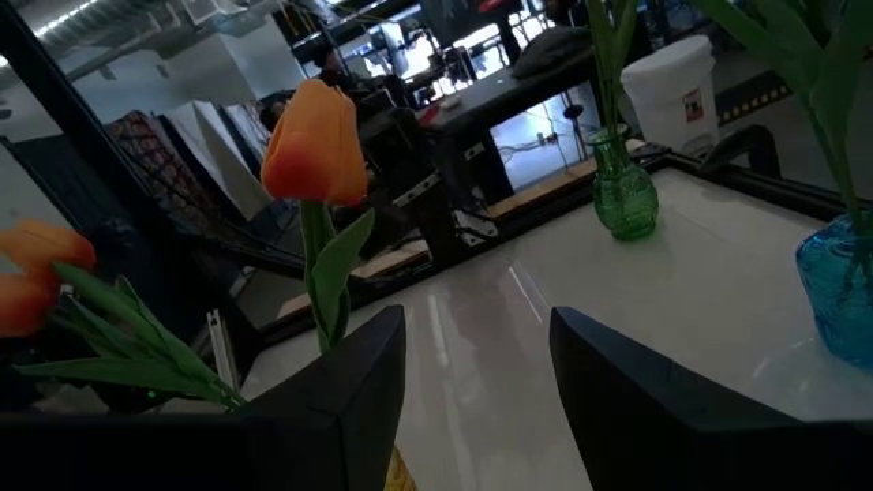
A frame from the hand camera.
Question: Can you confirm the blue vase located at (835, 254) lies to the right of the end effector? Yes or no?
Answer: Yes

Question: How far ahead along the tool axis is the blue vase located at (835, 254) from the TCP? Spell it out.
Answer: Seventeen centimetres

